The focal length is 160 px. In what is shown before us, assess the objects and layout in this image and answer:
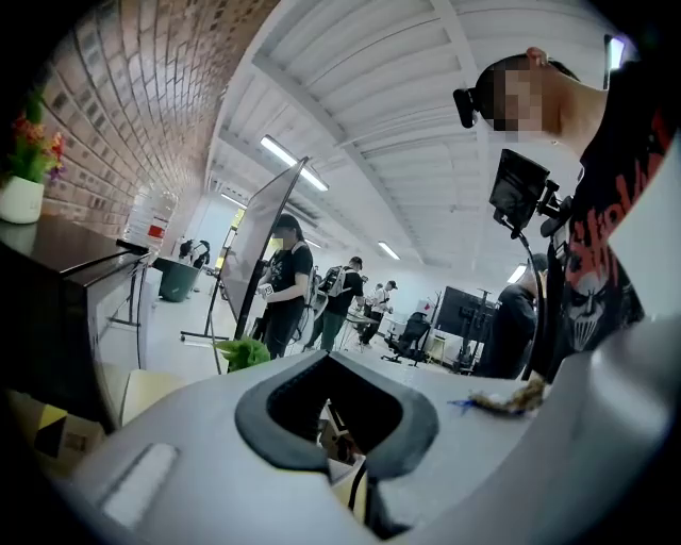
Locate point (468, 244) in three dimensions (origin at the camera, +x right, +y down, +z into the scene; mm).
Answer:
(2917, -594, 3125)

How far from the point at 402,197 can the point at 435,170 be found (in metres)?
0.874

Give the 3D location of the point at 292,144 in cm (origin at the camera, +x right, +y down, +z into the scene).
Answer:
(-85.5, -214.9, 226.1)

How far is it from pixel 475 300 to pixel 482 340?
67.4 centimetres

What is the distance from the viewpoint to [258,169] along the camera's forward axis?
3.249m

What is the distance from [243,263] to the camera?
2.779ft

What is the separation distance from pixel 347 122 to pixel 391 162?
831 millimetres

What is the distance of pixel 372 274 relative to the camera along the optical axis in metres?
5.073

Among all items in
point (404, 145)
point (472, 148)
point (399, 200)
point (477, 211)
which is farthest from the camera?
point (399, 200)

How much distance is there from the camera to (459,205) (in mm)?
2249

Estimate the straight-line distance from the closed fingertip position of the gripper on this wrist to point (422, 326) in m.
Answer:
3.113

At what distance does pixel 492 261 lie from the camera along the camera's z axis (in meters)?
3.215

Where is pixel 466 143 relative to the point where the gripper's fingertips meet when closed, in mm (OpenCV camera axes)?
(1396, -1490, 1140)

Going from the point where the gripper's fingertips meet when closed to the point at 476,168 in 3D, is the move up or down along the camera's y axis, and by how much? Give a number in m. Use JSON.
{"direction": "up", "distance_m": 1.342}

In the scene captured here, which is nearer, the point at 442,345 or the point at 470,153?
the point at 470,153

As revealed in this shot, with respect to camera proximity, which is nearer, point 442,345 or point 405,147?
point 405,147

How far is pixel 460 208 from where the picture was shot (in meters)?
2.272

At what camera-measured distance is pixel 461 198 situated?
6.812 ft

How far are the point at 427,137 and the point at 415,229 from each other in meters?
2.352

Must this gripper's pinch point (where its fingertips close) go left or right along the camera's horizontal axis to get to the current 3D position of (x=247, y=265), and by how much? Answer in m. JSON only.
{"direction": "left", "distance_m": 0.504}

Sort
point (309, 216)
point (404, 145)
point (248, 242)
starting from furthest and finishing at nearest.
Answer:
1. point (309, 216)
2. point (404, 145)
3. point (248, 242)

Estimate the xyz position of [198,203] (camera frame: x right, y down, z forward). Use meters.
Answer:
(-4.719, -2.177, 4.001)

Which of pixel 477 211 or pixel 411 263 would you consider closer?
pixel 477 211

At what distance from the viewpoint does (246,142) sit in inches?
94.28

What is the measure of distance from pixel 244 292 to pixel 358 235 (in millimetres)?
4221

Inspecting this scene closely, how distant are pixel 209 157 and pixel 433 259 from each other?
20.495 ft

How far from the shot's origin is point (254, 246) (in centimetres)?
78.4
